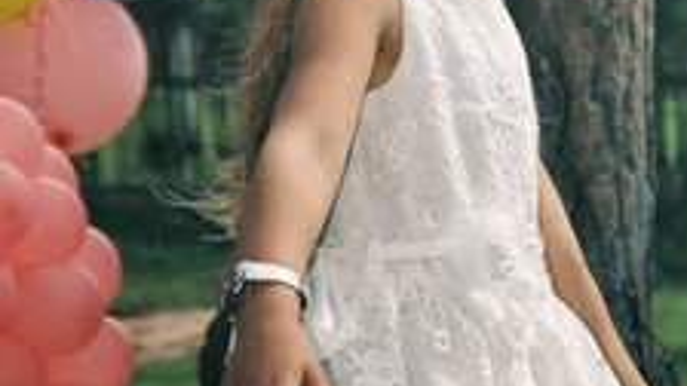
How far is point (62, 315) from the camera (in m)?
4.180
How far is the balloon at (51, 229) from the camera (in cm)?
419.5
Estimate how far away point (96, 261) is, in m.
4.449
